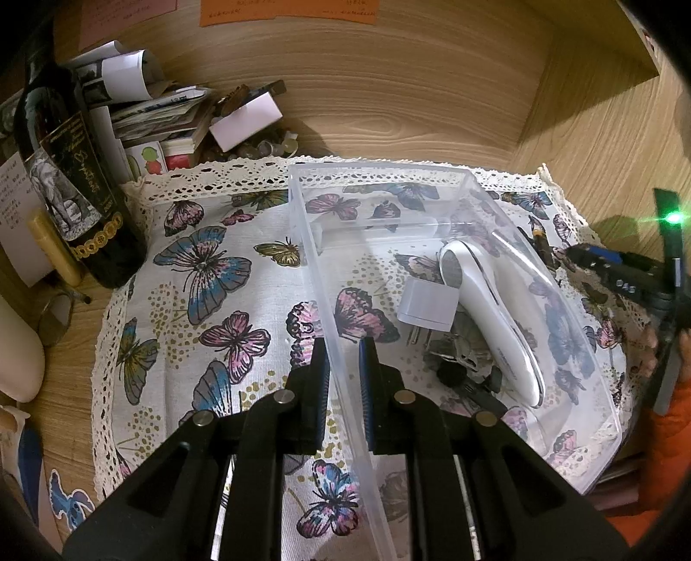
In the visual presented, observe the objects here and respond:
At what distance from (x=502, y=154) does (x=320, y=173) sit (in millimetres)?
421

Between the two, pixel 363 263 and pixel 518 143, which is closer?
pixel 363 263

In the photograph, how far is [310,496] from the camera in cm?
11.4

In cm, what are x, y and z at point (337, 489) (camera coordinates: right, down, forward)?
(-0.5, 12.4, 12.0)

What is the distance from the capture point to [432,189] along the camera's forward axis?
220mm

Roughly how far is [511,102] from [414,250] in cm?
36.6

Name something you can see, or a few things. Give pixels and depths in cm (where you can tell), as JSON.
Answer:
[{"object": "white plug adapter", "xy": [428, 304], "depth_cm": 15.9}, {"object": "clear plastic bin", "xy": [432, 177]}, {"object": "dark wine bottle", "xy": [65, 173]}]

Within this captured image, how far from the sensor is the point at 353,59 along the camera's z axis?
249 millimetres

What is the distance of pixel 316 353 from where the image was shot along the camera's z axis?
0.348 feet

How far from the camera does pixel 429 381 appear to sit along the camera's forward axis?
16.8 centimetres

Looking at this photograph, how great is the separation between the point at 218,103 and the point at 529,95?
499mm

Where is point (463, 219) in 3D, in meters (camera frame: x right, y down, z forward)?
(0.112, -0.056, 0.229)

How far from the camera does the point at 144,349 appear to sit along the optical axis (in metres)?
0.153

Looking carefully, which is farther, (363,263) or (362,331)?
(363,263)

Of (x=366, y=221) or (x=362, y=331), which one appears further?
(x=366, y=221)

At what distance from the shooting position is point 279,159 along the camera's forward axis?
0.792 feet

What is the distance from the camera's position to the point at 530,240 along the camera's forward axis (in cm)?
28.8

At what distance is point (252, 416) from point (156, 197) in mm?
249
